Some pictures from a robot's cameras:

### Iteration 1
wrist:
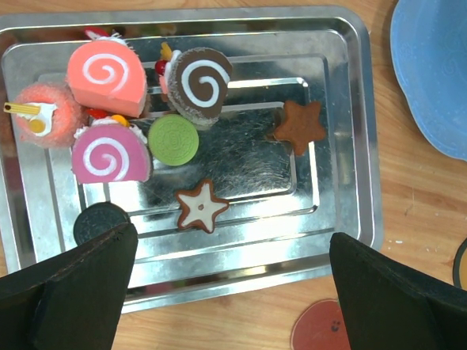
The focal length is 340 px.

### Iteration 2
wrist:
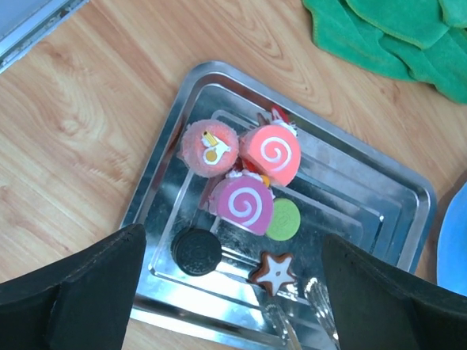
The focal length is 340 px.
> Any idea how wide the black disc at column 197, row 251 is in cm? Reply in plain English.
It's about 4.9 centimetres across.
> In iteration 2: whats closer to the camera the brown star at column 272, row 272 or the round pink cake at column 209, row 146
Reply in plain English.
The round pink cake is nearer the lens.
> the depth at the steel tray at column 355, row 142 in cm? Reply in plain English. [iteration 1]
I'd estimate 34.4 centimetres.
